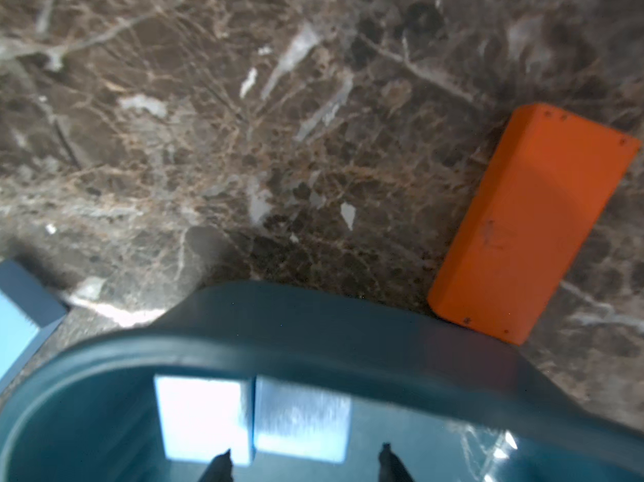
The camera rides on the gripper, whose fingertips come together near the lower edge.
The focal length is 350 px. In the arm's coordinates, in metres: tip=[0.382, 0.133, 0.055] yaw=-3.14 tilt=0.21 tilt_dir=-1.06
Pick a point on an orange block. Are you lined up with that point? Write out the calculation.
Orange block: pixel (531, 219)
Where the gripper would land: (305, 440)
Error right in the picture: about 0.062 m
Error up in the picture: about 0.063 m
Picture right, in the arm's axes = (cos(yaw), sin(yaw)) = (cos(-3.14), sin(-3.14)) = (-1.000, -0.002)
Picture up, in the arm's axes = (-sin(yaw), cos(yaw)) = (0.002, -1.000)
Move = error right * picture right + error up * picture up = 0.062 * (-1.000, -0.002) + 0.063 * (0.002, -1.000) = (-0.062, -0.063) m
Goal = tip + move = (0.382, 0.133) + (-0.062, -0.063) = (0.320, 0.070) m
Length of the move = sqrt((-0.062)^2 + (-0.063)^2) = 0.088 m
Lined up (within 0.02 m)? 0.088 >= 0.02, so no
